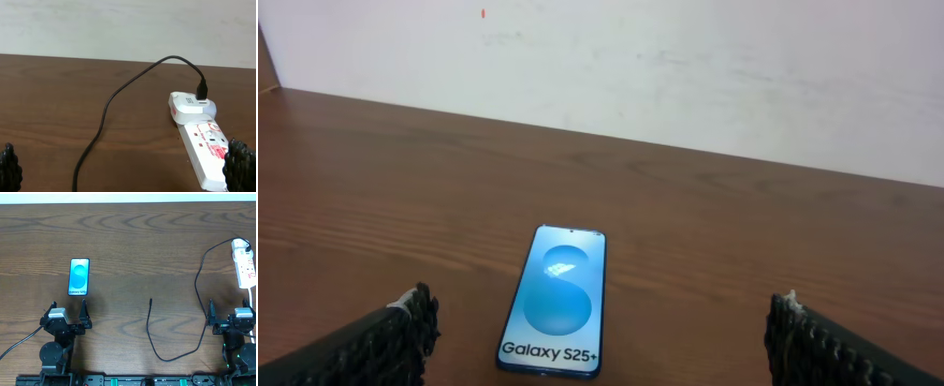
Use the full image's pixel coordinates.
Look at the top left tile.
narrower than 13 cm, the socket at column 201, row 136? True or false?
true
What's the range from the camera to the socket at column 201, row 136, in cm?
about 31.5 cm
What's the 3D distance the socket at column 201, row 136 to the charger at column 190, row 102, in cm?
about 5.7 cm
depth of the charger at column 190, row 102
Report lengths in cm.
about 33.9 cm
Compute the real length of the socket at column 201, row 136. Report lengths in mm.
about 153 mm
